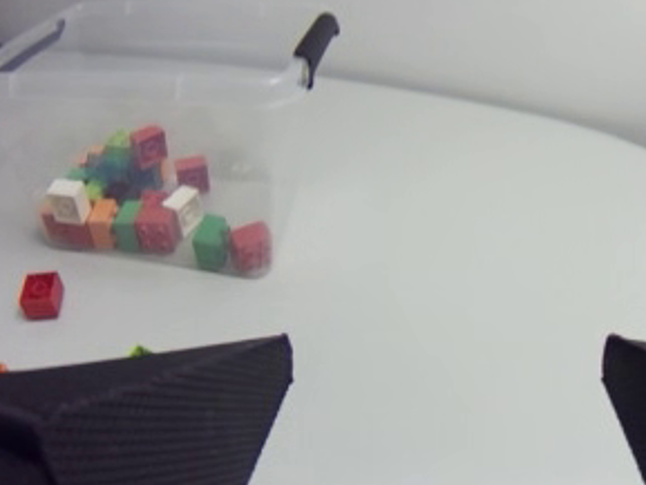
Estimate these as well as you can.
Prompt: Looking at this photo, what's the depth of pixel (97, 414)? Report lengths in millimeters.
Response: about 54 mm

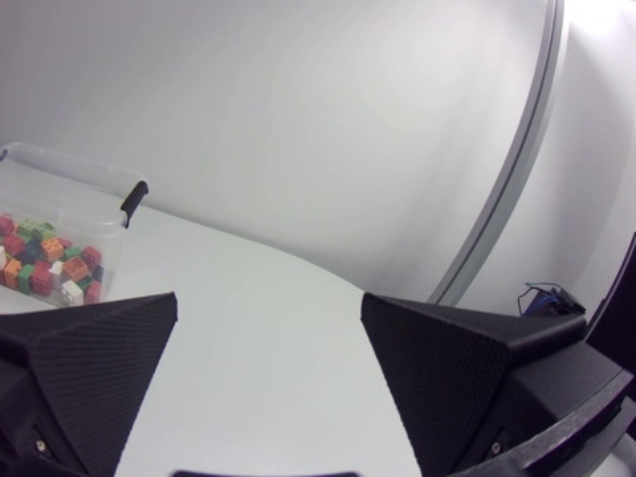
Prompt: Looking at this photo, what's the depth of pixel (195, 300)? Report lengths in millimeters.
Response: about 483 mm

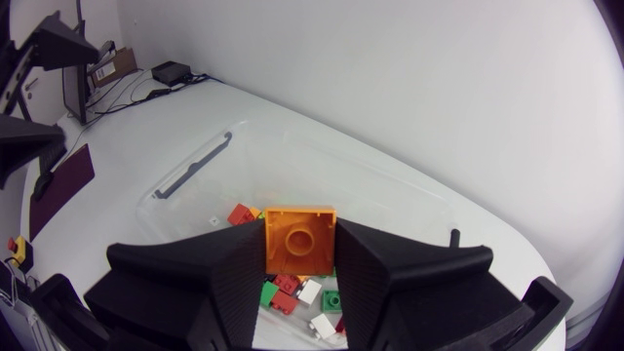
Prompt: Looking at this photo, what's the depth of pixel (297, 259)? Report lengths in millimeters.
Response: about 92 mm

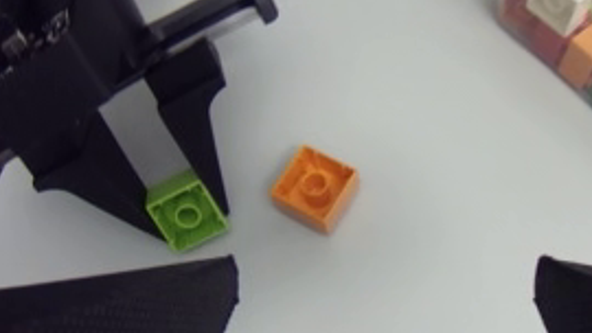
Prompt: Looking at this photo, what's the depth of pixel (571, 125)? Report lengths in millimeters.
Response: about 278 mm

